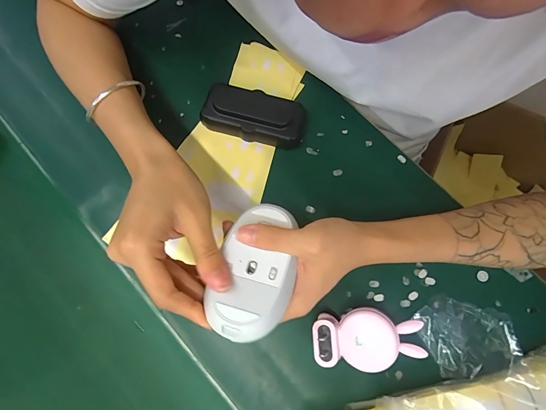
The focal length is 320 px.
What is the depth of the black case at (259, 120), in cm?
34.3
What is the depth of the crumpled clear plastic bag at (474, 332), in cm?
28.1
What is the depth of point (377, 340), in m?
0.27
